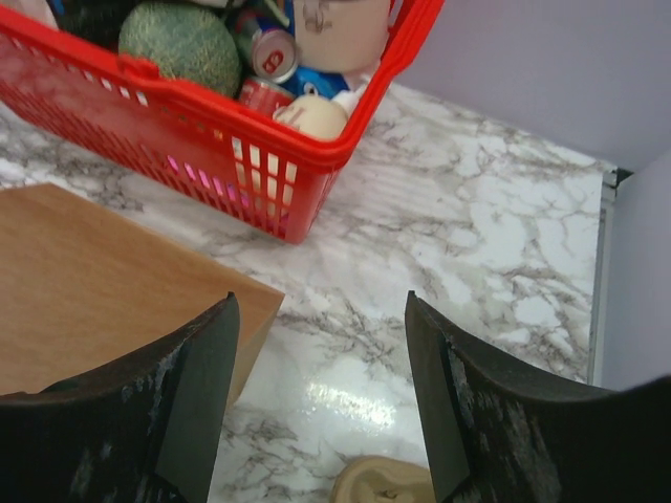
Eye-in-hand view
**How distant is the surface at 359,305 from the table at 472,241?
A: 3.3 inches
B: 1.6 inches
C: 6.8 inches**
C: 6.8 inches

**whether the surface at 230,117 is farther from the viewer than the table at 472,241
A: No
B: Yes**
A: No

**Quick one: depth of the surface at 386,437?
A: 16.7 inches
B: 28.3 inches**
A: 16.7 inches

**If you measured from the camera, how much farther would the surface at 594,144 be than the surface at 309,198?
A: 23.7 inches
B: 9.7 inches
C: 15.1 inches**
B: 9.7 inches

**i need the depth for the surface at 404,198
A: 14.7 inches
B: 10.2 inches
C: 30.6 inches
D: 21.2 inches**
D: 21.2 inches

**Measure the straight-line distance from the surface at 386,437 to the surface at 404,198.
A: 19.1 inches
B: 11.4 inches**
B: 11.4 inches

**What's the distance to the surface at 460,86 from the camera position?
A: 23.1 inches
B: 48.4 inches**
A: 23.1 inches

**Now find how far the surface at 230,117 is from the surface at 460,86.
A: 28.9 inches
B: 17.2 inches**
B: 17.2 inches

